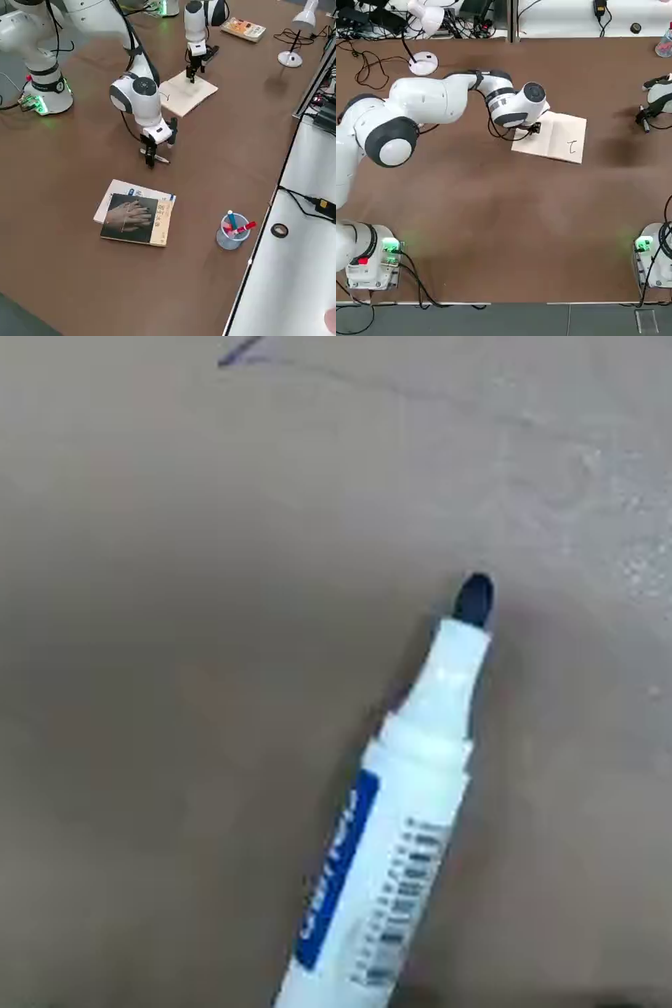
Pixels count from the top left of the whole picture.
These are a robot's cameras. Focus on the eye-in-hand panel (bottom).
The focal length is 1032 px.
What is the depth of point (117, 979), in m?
0.153
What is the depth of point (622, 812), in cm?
14.7
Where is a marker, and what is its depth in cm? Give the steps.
Location: (363, 916)
Edges: (300, 927), (403, 964)
Size in pixels = √((403 - 300)² + (964 - 927)²) = 109 px
Real size ≈ 1.5 cm
Depth = focal length × real size / size in pixels = 1032 × 1.5 / 109 = 14.2 cm
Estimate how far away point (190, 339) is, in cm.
14.8
